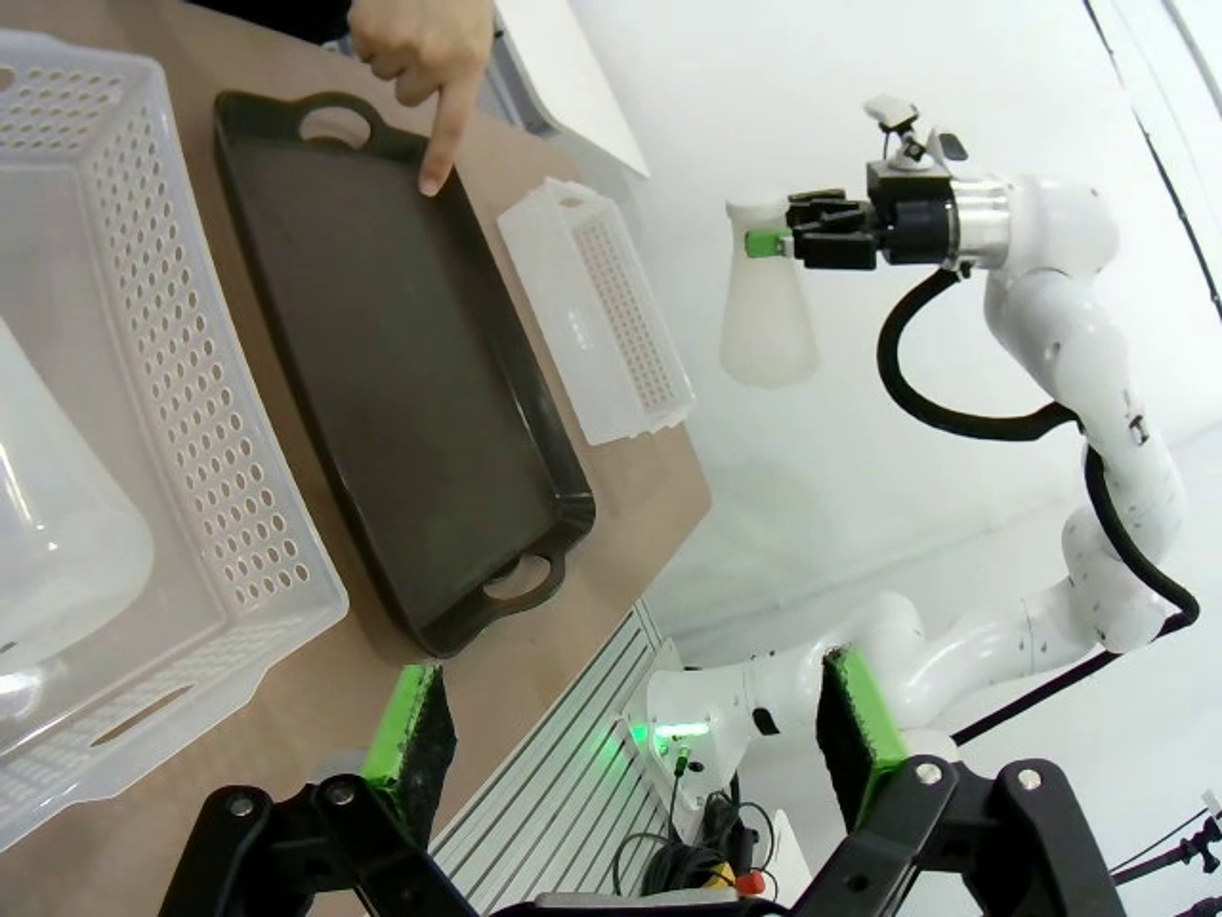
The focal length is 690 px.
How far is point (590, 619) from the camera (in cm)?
62.0
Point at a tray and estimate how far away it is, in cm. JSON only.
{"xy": [443, 444], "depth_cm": 50.0}
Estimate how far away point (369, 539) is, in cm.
38.0
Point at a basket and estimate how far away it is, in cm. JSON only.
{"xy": [566, 234], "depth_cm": 66.9}
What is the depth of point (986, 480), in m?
1.610
